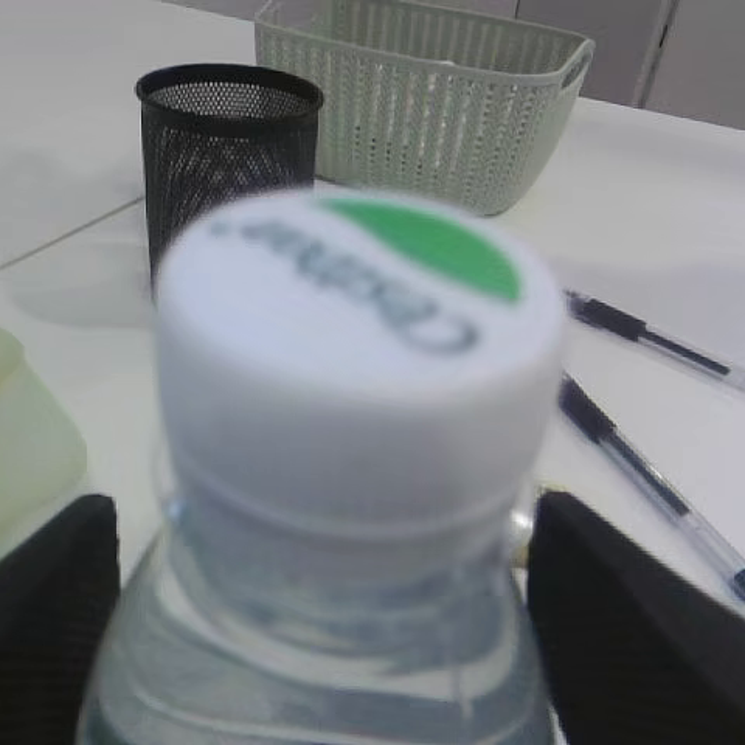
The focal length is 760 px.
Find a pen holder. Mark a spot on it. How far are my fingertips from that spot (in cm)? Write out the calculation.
Where the fingertips would meet: pixel (326, 547), depth: about 12.0 cm
Pen holder: pixel (225, 148), depth: about 31.8 cm
Ahead = object depth - fingertip depth = 31.8 - 12.0 = 19.8 cm
Right of the fingertips: about -3.8 cm
Down from the fingertips: about -11.4 cm
Distance = sqrt(ahead^2 + right^2 + down^2) = sqrt(19.8^2 + (-3.8)^2 + (-11.4)^2) = 23.2 cm
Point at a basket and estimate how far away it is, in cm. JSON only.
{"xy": [435, 93], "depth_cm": 45.5}
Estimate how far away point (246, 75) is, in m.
0.378
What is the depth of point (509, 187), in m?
0.495
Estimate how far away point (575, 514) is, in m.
0.108
